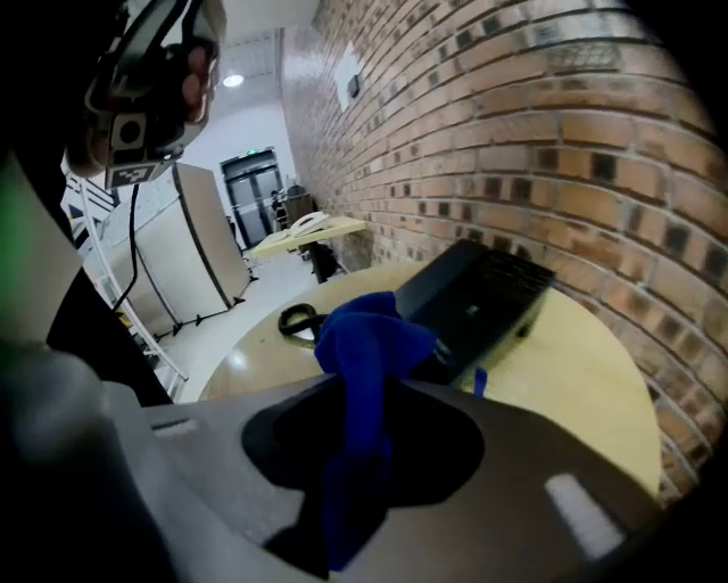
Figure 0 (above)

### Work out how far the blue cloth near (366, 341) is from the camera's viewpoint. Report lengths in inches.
4.0 inches

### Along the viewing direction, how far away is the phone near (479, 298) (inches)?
5.3 inches

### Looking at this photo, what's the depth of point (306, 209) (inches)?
96.8 inches

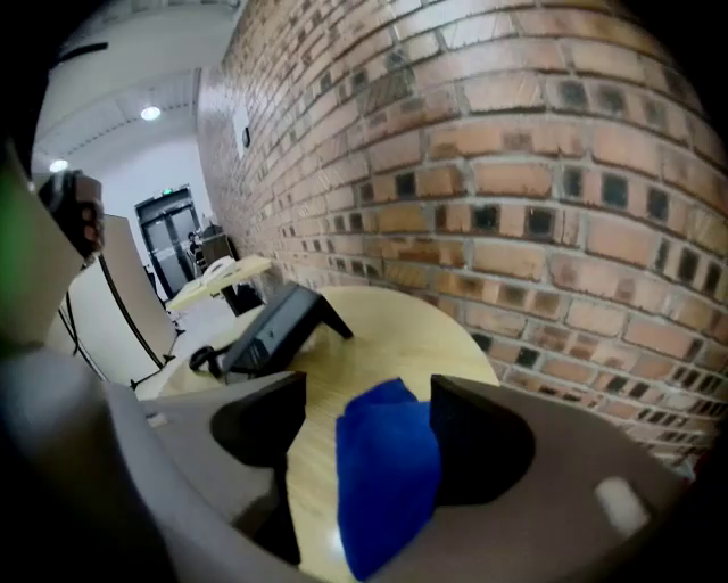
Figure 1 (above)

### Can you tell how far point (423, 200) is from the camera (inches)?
10.9 inches

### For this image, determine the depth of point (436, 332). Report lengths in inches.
10.5 inches

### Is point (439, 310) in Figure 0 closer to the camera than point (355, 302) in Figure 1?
yes

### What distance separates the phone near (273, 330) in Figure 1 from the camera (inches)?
8.7 inches

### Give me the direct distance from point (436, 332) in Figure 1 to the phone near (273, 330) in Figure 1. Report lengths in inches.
9.9 inches

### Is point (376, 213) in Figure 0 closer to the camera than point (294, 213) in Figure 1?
no

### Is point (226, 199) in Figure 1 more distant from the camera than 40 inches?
yes

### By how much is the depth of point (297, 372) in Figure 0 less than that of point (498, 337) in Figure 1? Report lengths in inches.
3.6 inches

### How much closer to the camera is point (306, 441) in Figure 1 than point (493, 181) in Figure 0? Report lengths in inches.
5.2 inches

